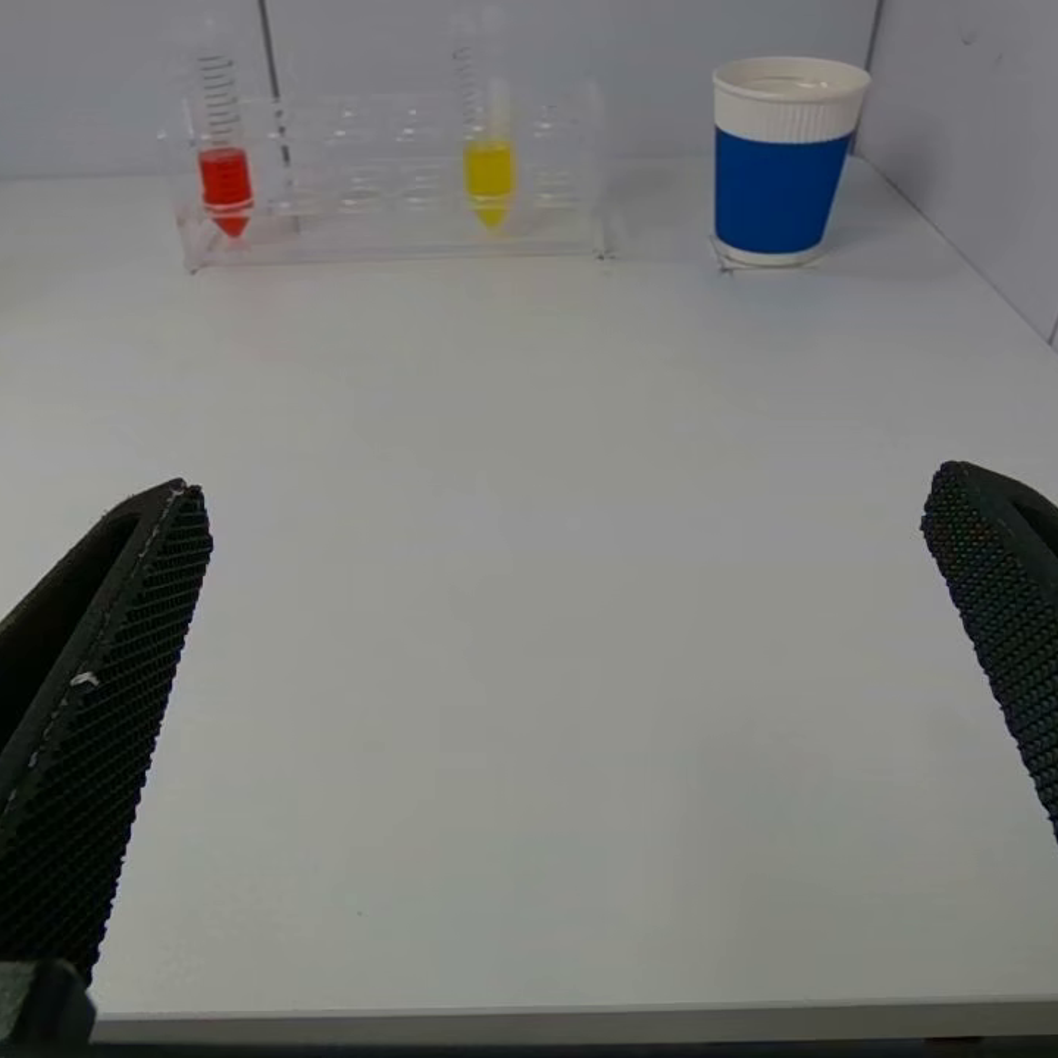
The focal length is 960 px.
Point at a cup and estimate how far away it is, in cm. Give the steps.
Position in the image: (789, 100)
Opposite edges: (716, 162), (842, 162)
Size in the image = 842 - 716 = 126 px
Real size ≈ 6.2 cm
Depth = focal length × real size / size in the image = 960 × 6.2 / 126 = 47.2 cm
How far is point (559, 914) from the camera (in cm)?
22.8
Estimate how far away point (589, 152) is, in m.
0.560
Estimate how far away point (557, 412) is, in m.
0.407
